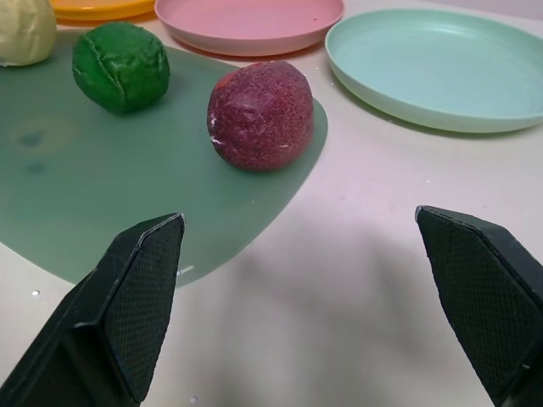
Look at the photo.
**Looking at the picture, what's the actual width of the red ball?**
roughly 5.7 centimeters

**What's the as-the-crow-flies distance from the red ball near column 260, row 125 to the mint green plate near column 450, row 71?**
roughly 19.7 centimeters

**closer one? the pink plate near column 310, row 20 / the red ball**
the red ball

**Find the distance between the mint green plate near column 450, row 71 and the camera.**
roughly 27.2 centimeters

